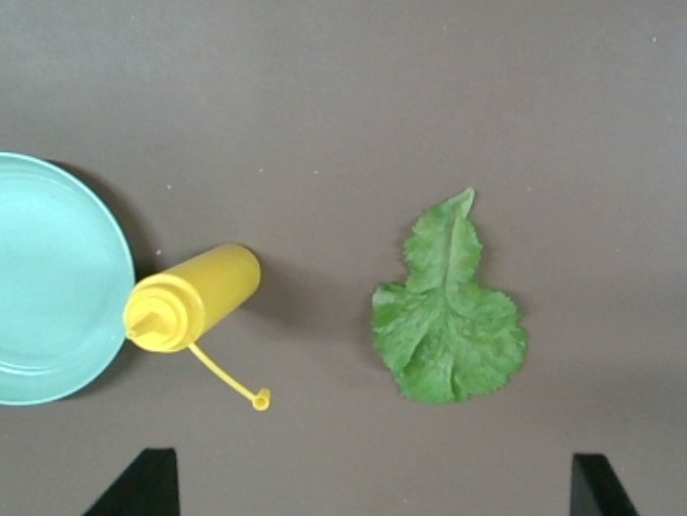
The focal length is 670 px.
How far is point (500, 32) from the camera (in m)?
0.506
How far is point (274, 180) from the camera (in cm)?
52.3
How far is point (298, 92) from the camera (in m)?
0.514
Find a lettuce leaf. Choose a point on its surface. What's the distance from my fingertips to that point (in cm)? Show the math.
Where the fingertips would meet: at (380, 468), depth: about 16.4 cm
Lettuce leaf: at (449, 309), depth: about 52.4 cm
Forward = object depth - fingertip depth = 52.4 - 16.4 = 36.0 cm
Right of the fingertips: about 3.0 cm
Down from the fingertips: about 0.6 cm
Straight-line distance = sqrt(forward^2 + right^2 + down^2) = sqrt(36.0^2 + 3.0^2 + 0.6^2) = 36.1 cm
